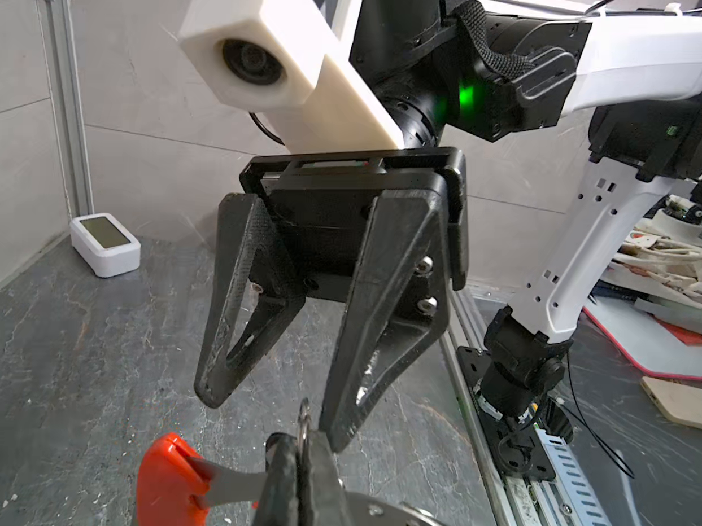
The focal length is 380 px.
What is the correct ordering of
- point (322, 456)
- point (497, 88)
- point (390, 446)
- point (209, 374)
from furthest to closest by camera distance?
point (390, 446), point (497, 88), point (209, 374), point (322, 456)

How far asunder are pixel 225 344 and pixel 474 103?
0.19 m

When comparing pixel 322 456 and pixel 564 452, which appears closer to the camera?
pixel 322 456

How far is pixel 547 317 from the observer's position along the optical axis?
0.47m

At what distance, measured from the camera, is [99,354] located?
0.48 meters

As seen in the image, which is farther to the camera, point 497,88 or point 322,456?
point 497,88

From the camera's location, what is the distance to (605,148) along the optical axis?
1.357 feet

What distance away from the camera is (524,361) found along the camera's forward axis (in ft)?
1.63

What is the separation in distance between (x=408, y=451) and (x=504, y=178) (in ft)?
1.67

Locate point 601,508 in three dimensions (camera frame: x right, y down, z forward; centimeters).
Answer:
(28.5, 26.5, 49.7)

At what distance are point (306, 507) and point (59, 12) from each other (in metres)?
0.80

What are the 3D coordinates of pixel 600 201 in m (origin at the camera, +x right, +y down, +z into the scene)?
(0.252, -0.060, 0.426)

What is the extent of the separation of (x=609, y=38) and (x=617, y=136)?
152 millimetres

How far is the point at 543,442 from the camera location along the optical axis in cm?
55.2

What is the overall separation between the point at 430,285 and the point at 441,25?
0.14m

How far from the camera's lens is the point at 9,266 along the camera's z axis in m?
0.56

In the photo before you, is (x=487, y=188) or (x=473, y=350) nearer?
(x=473, y=350)

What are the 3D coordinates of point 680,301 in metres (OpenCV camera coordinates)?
(0.656, 0.071, 0.865)

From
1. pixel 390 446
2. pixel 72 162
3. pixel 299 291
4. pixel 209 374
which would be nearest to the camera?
pixel 209 374

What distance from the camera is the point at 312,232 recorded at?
6.69 inches

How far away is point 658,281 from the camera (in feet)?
2.87

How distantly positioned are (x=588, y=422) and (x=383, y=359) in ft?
1.93

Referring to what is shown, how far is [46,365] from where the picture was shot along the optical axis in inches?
17.51
